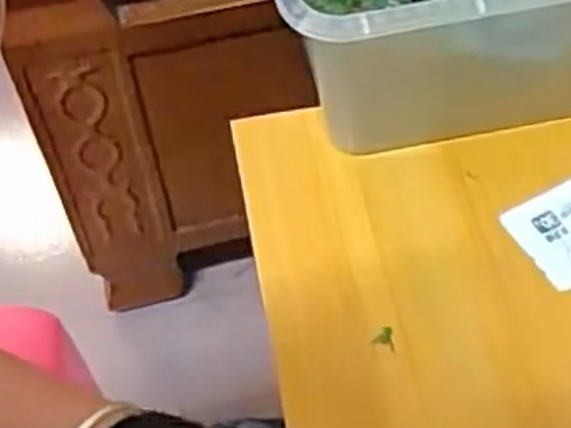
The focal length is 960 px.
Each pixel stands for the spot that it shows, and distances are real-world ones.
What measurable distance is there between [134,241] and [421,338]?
538 millimetres

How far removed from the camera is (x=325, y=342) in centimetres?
42.7

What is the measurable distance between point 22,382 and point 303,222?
18.1 centimetres

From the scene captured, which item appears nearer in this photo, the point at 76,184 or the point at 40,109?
the point at 40,109

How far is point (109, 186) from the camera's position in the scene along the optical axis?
0.859 metres

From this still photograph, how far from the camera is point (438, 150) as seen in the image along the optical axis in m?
0.486

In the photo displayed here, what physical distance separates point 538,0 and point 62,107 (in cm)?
50.1

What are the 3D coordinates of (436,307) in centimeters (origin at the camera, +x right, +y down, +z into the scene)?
(6.9, 4.2, 43.4)

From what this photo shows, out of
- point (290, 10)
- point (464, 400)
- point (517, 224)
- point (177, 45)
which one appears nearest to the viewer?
point (290, 10)

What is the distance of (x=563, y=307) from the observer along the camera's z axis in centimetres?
42.9

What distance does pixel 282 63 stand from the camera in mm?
774

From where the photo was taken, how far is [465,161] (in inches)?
18.97

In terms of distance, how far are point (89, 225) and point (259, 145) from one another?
43.7 centimetres

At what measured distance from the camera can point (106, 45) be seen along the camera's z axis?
0.736 meters

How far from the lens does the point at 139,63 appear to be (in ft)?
2.487

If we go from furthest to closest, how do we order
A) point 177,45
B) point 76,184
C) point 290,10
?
point 76,184 > point 177,45 > point 290,10

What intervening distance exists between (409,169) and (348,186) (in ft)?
0.107

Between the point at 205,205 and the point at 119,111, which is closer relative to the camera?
the point at 119,111

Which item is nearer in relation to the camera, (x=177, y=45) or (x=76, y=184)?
(x=177, y=45)

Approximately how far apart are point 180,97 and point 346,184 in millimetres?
345

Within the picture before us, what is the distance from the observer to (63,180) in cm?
84.9

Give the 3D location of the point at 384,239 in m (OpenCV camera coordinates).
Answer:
(0.048, 0.012, 0.458)

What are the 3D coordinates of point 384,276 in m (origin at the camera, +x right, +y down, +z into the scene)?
(0.047, 0.029, 0.447)
